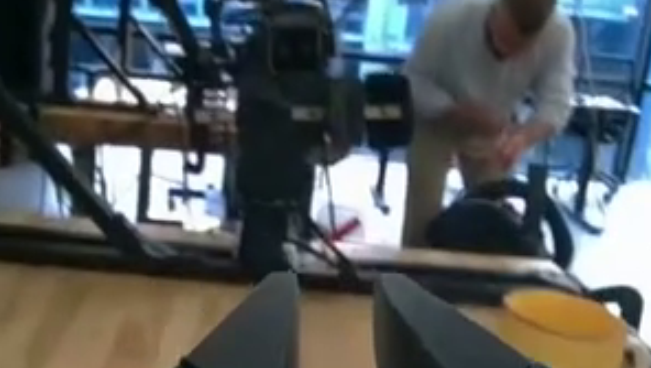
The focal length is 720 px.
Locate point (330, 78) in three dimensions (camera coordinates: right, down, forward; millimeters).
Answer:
(3, -85, 584)

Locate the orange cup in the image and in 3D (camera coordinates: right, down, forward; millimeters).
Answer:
(568, 333), at (164, 102, 497)

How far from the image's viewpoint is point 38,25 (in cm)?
227.2

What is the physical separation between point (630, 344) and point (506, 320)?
0.343 ft

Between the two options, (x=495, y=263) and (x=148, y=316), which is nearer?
(x=148, y=316)

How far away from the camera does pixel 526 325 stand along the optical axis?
0.507 m

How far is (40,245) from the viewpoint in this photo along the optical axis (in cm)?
77.1

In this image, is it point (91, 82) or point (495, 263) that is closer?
point (495, 263)

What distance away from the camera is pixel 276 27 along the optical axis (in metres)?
0.592

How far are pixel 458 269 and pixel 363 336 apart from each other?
0.687 ft

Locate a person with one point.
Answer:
[498,87]

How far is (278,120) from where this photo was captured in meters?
0.569

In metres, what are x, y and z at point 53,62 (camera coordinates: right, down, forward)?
(-0.883, -0.393, 2.278)

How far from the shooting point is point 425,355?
8.1cm

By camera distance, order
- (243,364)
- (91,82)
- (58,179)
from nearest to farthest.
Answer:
(243,364)
(58,179)
(91,82)

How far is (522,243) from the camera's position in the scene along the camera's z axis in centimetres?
191.4

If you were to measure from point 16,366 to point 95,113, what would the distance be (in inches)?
50.90

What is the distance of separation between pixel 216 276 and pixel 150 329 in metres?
0.144

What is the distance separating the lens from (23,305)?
661mm
